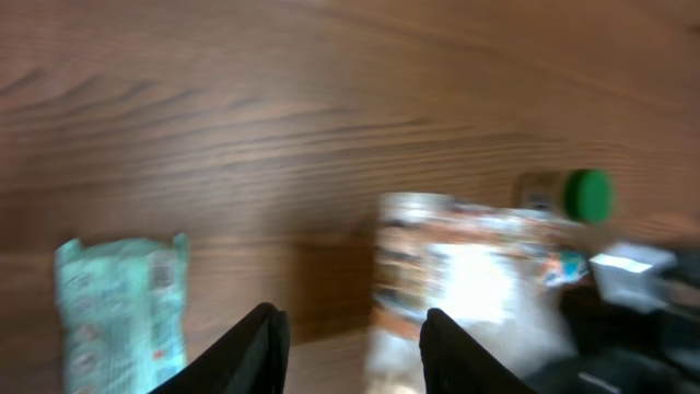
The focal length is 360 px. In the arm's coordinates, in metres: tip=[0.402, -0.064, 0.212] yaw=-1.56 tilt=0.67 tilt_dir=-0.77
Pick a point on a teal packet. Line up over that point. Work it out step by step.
Teal packet: pixel (123, 277)
Where the gripper would land: (218, 238)
Offset right in the image ≈ -0.065 m
Offset up in the image ≈ -0.022 m
Image right, in the arm's axes = (cos(yaw), sin(yaw)) = (cos(-1.56), sin(-1.56)) = (0.011, -1.000)
Image up, in the arm's axes = (-sin(yaw), cos(yaw)) = (1.000, 0.011)
Move = offset right × image right + offset up × image up = -0.065 × (0.011, -1.000) + (-0.022) × (1.000, 0.011) = (-0.023, 0.065) m
Goal = tip + move = (0.402, -0.064) + (-0.023, 0.065) = (0.379, 0.001) m
Distance to move = √((-0.023)² + 0.065²) = 0.069 m
Lined up before moving (within 0.02 m)? 0.069 ≥ 0.02, so no
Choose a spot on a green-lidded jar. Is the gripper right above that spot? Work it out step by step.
Green-lidded jar: pixel (572, 193)
Where the gripper would land: (218, 238)
Offset right in the image ≈ 0.370 m
Offset up in the image ≈ 0.042 m
Image right, in the arm's axes = (cos(yaw), sin(yaw)) = (cos(-1.56), sin(-1.56)) = (0.011, -1.000)
Image up, in the arm's axes = (-sin(yaw), cos(yaw)) = (1.000, 0.011)
Move = offset right × image right + offset up × image up = 0.370 × (0.011, -1.000) + 0.042 × (1.000, 0.011) = (0.046, -0.370) m
Goal = tip + move = (0.402, -0.064) + (0.046, -0.370) = (0.448, -0.434) m
Distance to move = √(0.046² + (-0.370)²) = 0.373 m
Lined up (within 0.02 m)? 0.373 ≥ 0.02, so no
